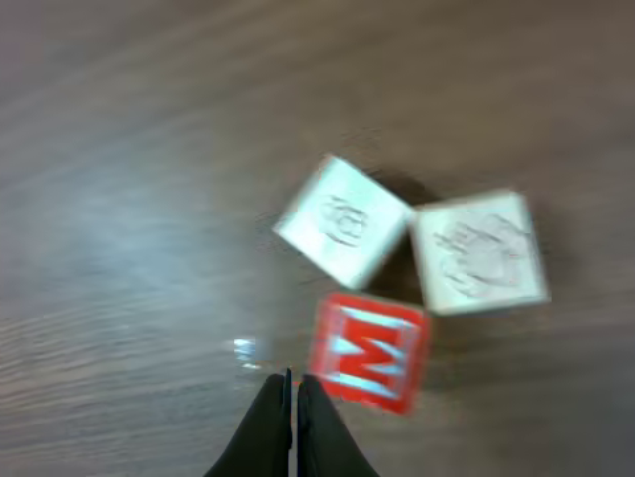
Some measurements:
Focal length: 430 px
How far off is the point at (x=462, y=190) from whoever took this picture in cm? Answer in a sentence.
It's 15.4 cm away.
Compute the norm of the vector from the point at (x=541, y=90) to the point at (x=253, y=100). Answer in cm. Tell me briefly.
Around 10.6 cm.
Please give distance of the point at (x=405, y=113) from the point at (x=298, y=29). Answer in cm. Answer in a sentence.
It's about 5.7 cm.
